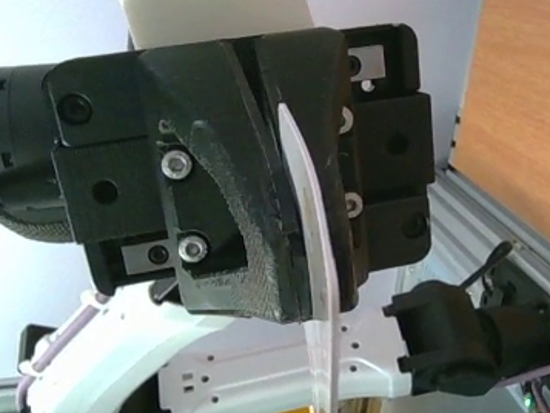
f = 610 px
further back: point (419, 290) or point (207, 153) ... Point (419, 290).
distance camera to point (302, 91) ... 12.2 centimeters.
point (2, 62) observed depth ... 63.4 centimeters.
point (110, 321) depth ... 34.6 centimeters.
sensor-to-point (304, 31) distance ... 14.4 centimeters.
